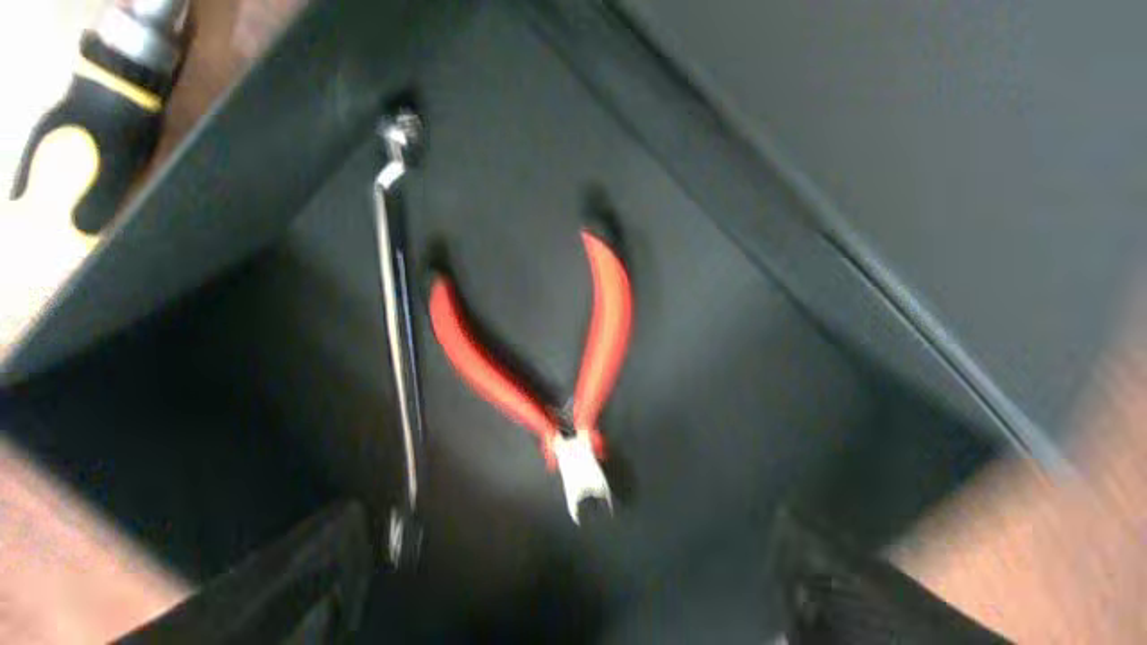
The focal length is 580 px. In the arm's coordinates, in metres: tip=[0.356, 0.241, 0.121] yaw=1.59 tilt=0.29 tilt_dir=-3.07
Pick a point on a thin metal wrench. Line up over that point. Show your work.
Thin metal wrench: pixel (398, 307)
Where the gripper would land: (574, 367)
Error right in the image ~ -0.065 m
Error up in the image ~ 0.022 m
Image right, in the arm's axes = (cos(yaw), sin(yaw)) = (cos(1.59), sin(1.59)) = (-0.019, 1.000)
Image up, in the arm's axes = (-sin(yaw), cos(yaw)) = (-1.000, -0.019)
Move = error right * image right + error up * image up = -0.065 * (-0.019, 1.000) + 0.022 * (-1.000, -0.019) = (-0.021, -0.065) m
Goal = tip + move = (0.356, 0.241) + (-0.021, -0.065) = (0.335, 0.176) m
Distance to move = sqrt((-0.021)**2 + (-0.065)**2) = 0.068 m
Lined up before the move (within 0.02 m)? 0.068 >= 0.02, so no
